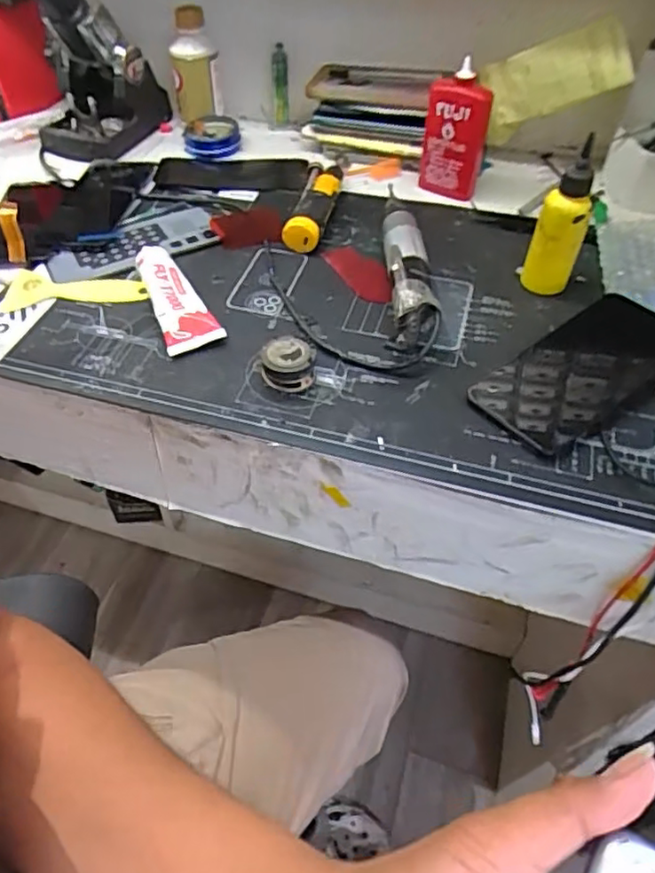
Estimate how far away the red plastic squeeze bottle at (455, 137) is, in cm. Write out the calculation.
Opposite edges: (467, 55), (444, 196)
Real span across the line of sight ≈ 13.7 cm
Span in the image = √((467 - 444)² + (196 - 55)²) = 143 px
Focal length ≈ 620 px
Distance = focal length · real span / span in the image = 620 · 13.7 / 143 = 59.4 cm
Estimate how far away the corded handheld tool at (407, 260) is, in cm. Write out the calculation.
Opposite edges: (391, 185), (405, 355)
Real span across the line of sight ≈ 13.8 cm
Span in the image = √((405 - 391)² + (355 - 185)²) = 171 px
Distance = focal length · real span / span in the image = 620 · 13.8 / 171 = 50.0 cm
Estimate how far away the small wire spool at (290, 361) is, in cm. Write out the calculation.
Opposite edges: (286, 335), (287, 393)
Real span across the line of sight ≈ 4.1 cm
Span in the image = √((287 - 286)² + (393 - 335)²) = 58 px
Distance = focal length · real span / span in the image = 620 · 4.1 / 58 = 43.8 cm
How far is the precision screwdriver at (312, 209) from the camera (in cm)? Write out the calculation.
Opposite edges: (337, 163), (293, 251)
Real span across the line of sight ≈ 9.3 cm
Span in the image = √((337 - 293)² + (251 - 163)²) = 98 px
Distance = focal length · real span / span in the image = 620 · 9.3 / 98 = 58.8 cm
